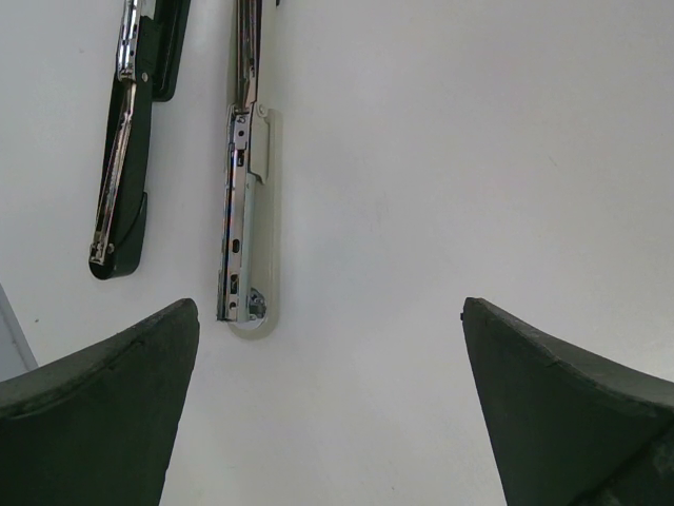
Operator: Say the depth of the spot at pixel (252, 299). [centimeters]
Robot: 29 centimeters
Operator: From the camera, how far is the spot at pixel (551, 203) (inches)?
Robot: 10 inches
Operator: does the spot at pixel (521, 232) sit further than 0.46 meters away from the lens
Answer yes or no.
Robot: no
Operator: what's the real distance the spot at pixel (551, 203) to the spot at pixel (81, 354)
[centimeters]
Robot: 24 centimeters
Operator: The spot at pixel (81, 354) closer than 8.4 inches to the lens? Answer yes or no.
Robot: yes
